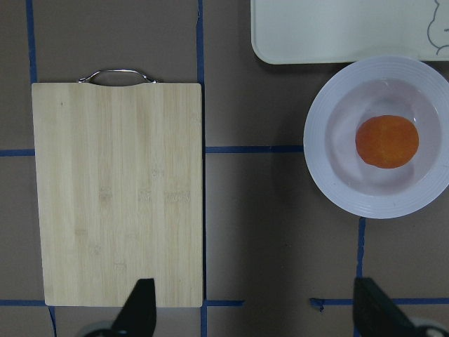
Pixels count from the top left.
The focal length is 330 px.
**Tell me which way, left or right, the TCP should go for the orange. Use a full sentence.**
Relative to the end effector, the orange falls on the right.

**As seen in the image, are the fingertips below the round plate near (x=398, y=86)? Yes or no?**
Yes.

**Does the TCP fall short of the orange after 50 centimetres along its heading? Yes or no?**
no

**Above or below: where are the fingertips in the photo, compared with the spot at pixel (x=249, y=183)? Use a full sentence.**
In the photo, the fingertips are below the spot at pixel (x=249, y=183).

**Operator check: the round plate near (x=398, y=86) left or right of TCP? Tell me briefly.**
Measured against the claw, the round plate lies right.

